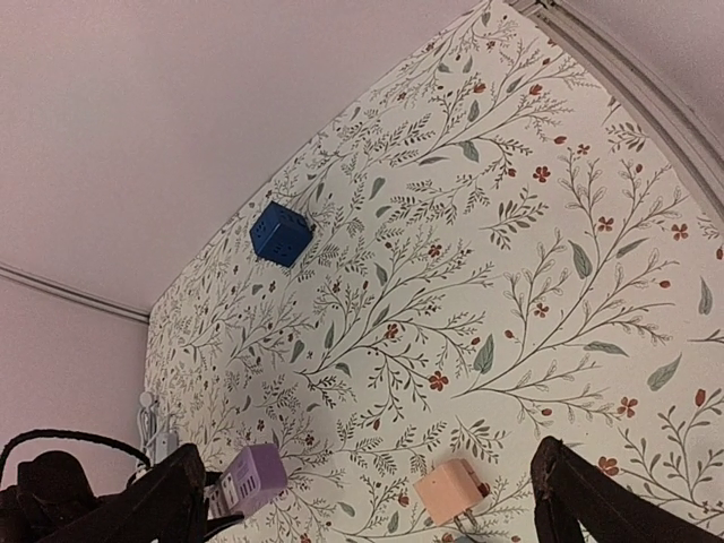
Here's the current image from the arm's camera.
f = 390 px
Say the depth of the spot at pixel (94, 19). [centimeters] That's 36.1cm.
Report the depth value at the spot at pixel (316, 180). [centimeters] Maybe 56.9cm.
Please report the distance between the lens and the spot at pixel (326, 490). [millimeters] 369mm from the camera.
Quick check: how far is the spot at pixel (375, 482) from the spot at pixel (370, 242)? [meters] Close to 0.260m.
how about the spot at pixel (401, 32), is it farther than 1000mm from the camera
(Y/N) N
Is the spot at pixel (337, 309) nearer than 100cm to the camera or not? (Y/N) Y
